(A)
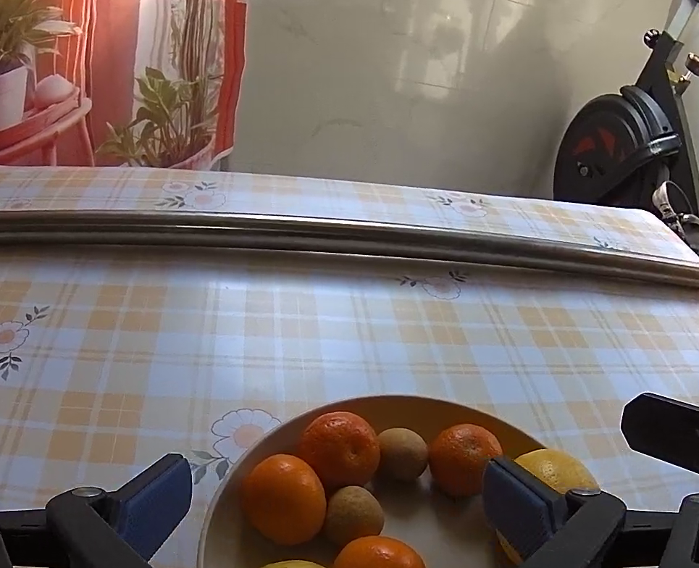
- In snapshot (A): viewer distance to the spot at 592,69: 58.8 in.
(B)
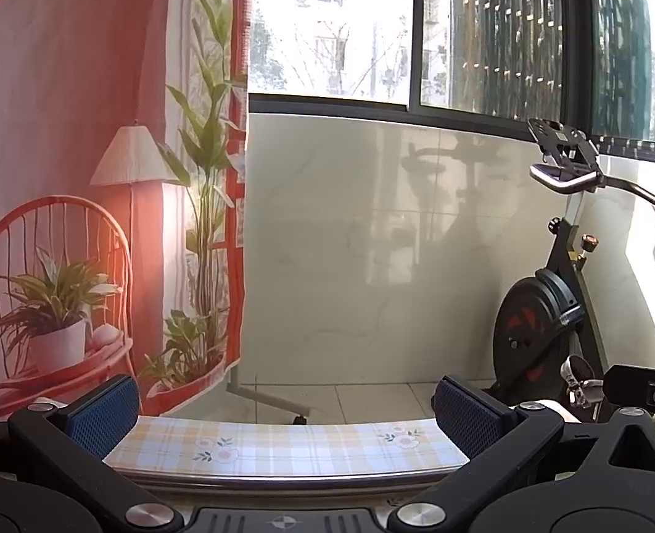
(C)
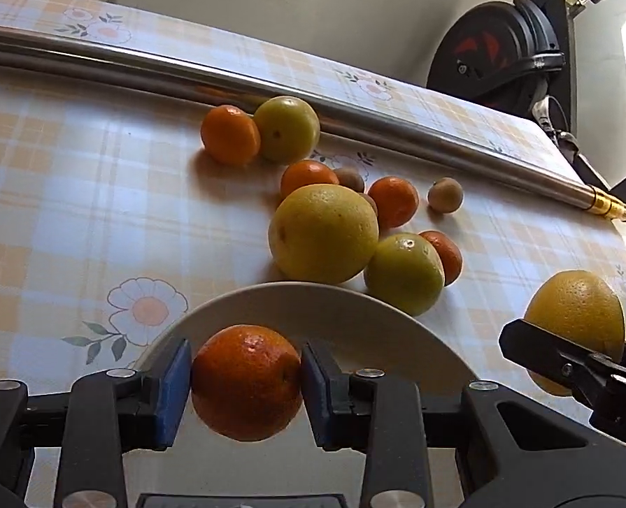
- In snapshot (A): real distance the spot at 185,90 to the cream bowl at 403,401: 38.2 in.
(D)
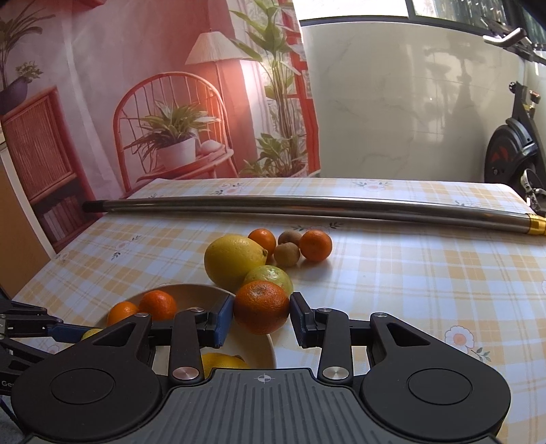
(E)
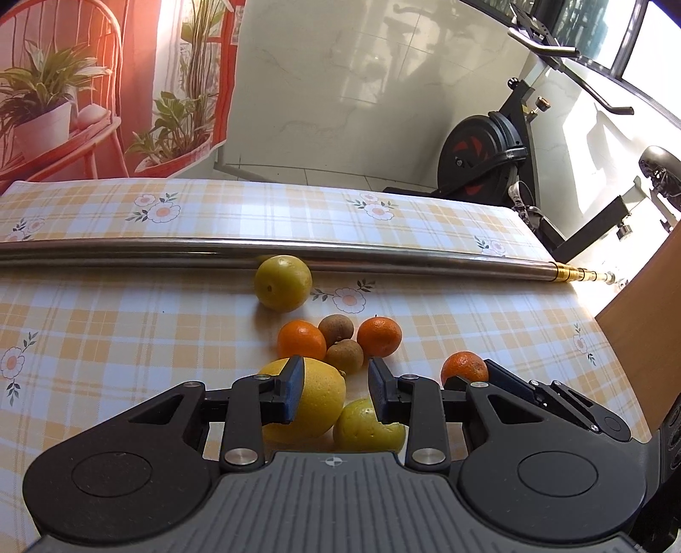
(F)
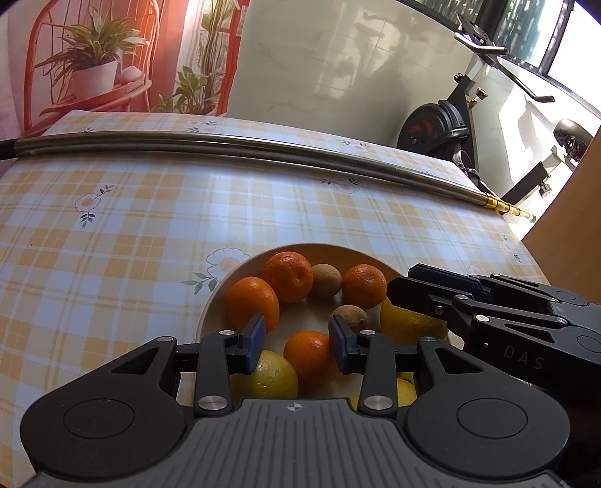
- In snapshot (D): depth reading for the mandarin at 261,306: 4.9 in.
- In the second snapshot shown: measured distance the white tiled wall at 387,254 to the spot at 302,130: 20.7 in.
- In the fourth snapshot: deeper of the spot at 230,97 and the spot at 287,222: The spot at 230,97.
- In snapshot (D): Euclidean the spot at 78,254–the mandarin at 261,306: 17.9 in.
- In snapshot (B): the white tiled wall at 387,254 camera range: 64.7 in.
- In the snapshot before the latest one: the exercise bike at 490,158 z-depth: 39.9 in.
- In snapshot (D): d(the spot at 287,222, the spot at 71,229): 27.1 in.
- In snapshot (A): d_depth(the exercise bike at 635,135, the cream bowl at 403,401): 35.1 in.
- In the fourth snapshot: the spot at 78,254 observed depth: 15.9 in.
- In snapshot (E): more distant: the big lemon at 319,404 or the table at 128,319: The table.
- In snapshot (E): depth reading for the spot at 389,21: 36.2 in.
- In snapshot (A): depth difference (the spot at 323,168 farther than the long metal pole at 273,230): 45.1 in.
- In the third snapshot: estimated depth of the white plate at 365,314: 10.3 in.
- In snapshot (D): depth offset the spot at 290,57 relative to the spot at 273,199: 21.5 in.
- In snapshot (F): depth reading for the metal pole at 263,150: 13.7 in.
